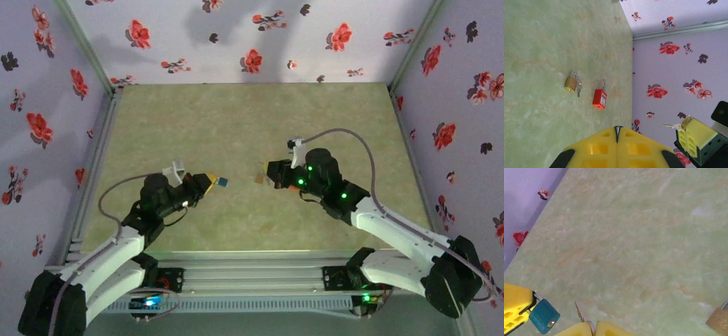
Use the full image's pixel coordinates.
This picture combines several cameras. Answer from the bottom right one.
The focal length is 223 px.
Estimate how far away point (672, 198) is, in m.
0.394
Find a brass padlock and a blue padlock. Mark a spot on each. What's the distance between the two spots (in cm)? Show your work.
Brass padlock: pixel (723, 319), depth ≈ 24.5 cm
Blue padlock: pixel (544, 316), depth ≈ 21.3 cm
Difference across the image ≈ 19.2 cm
Depth difference = 24.5 - 21.3 = 3.2 cm
Total distance = sqrt(difference across the image^2 + depth difference^2) = sqrt(19.2^2 + 3.2^2) = 19.5 cm
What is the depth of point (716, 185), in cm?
35.0
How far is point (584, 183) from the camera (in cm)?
62.0
